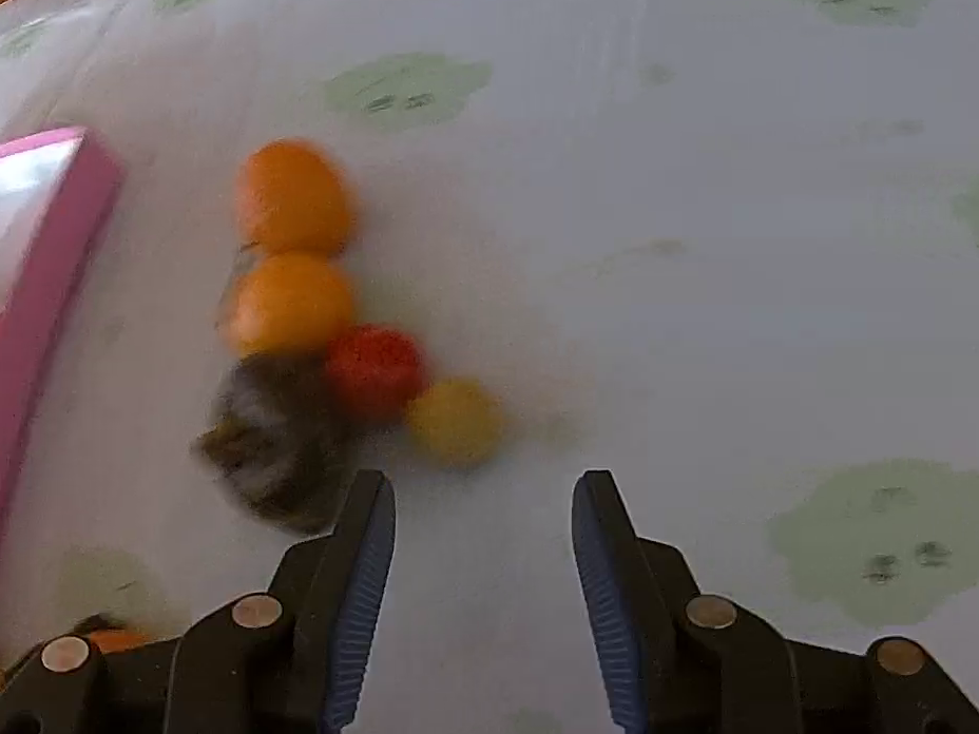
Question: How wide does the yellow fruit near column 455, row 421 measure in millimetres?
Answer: 24

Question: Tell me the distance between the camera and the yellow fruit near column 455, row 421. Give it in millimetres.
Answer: 161

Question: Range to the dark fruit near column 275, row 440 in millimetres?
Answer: 153

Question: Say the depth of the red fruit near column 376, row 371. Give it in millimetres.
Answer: 170

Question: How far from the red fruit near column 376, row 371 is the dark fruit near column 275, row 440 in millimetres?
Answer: 33

